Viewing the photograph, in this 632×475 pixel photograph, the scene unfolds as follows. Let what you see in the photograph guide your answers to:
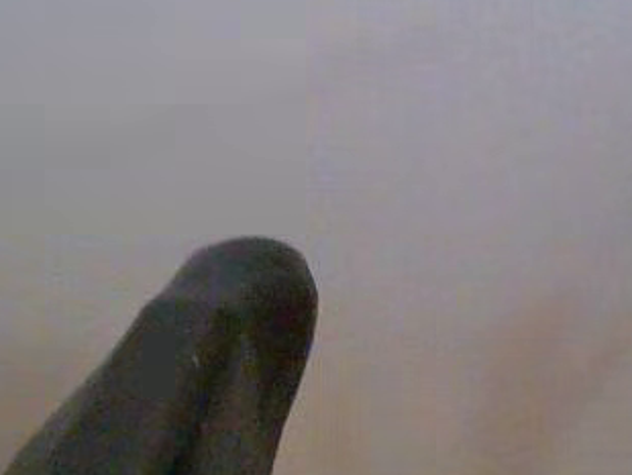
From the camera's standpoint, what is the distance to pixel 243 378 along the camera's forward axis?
0.260 feet

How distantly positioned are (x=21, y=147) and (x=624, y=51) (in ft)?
1.050

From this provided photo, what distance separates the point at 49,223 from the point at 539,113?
0.861 feet

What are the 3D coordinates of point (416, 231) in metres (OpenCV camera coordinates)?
(0.059, -0.003, 0.476)

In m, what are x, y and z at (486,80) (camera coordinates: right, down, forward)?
(0.092, -0.085, 0.438)

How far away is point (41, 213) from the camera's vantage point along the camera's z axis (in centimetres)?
40.6

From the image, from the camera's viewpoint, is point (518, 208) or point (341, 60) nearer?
point (341, 60)

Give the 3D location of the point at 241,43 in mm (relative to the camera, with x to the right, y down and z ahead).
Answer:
(-33, -89, 389)

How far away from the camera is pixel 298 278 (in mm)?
99

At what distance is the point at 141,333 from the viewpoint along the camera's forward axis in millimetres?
80

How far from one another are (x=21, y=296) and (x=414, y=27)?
23.2 cm

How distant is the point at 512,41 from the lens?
1.412ft

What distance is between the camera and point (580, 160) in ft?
1.597

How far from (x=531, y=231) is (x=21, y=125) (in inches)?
11.45

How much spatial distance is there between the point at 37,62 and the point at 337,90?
13.6 cm

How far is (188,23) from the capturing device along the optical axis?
37.7cm

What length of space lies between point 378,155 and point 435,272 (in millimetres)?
92

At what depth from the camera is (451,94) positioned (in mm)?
436

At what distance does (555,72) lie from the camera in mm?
449
